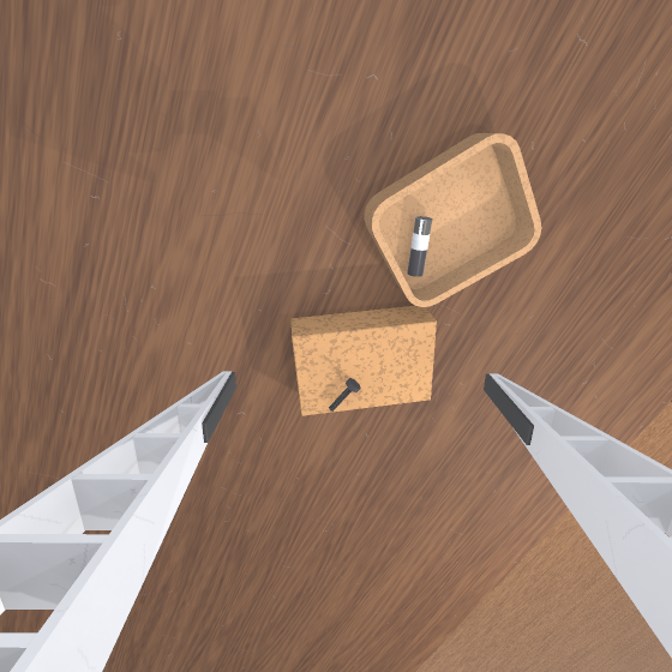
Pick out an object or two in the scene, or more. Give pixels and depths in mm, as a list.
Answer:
- tray (462, 215): 341 mm
- box (364, 357): 356 mm
- battery (419, 246): 335 mm
- bolt (351, 387): 354 mm

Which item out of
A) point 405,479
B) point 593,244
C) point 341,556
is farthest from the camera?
point 341,556

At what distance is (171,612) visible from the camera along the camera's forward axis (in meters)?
0.566

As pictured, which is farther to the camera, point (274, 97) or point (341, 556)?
point (341, 556)

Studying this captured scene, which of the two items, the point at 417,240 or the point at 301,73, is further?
the point at 417,240

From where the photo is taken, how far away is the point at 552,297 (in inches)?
15.58

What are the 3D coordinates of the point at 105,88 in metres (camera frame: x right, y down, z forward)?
(-0.160, -0.171, 0.271)

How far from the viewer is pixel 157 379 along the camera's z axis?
0.384 meters

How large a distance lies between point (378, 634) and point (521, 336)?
0.583 metres

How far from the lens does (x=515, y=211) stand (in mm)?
343

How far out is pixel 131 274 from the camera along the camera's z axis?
0.333m

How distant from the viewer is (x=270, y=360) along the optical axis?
1.277ft

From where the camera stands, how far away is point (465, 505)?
1.757ft

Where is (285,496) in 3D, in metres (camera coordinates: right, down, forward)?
(-0.063, 0.197, 0.483)

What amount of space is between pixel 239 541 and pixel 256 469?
0.429 feet

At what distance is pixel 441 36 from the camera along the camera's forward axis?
0.281 meters

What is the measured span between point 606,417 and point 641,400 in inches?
1.76

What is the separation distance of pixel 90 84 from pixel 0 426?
33.0 cm
